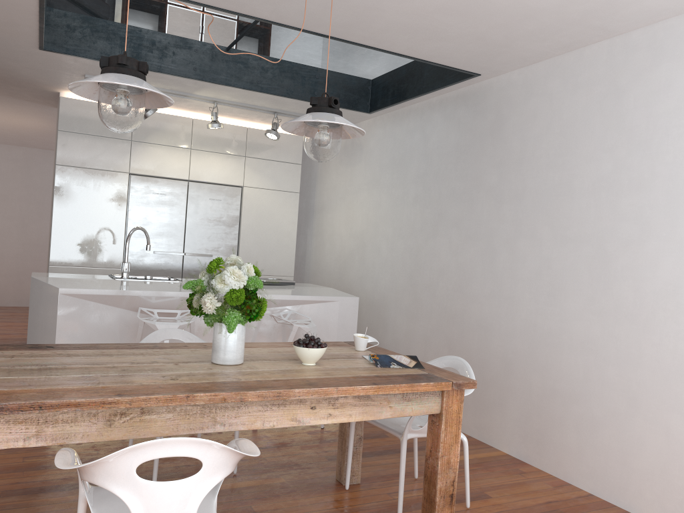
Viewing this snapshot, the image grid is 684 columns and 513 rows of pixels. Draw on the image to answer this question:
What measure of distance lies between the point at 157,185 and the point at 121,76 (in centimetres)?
381

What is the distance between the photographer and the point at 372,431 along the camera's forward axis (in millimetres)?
4083

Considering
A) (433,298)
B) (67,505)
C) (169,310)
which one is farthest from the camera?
(433,298)

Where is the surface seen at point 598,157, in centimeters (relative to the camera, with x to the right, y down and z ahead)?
(143, -55, 331)

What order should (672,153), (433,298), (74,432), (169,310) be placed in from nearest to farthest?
(74,432), (672,153), (169,310), (433,298)

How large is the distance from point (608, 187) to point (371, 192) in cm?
263

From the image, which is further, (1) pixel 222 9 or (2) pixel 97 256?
(2) pixel 97 256

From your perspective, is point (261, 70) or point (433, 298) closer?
point (433, 298)

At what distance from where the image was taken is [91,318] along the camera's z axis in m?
3.80

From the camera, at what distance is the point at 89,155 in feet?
18.0

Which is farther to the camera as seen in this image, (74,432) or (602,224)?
(602,224)

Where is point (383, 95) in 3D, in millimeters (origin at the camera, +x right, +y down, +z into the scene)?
(361, -1417, 5204)

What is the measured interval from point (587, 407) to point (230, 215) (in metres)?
4.00

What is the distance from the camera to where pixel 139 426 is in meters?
1.87

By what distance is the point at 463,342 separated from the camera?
4250 mm

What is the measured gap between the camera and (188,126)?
5880mm

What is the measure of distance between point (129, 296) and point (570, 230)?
279 cm

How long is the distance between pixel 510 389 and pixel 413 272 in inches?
54.0

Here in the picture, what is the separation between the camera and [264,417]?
2.06 metres

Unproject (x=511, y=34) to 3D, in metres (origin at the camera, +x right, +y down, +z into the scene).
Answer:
(0.95, -1.25, 3.33)

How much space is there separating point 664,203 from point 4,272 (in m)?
9.31

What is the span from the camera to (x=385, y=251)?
5274mm

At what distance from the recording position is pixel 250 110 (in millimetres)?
5517
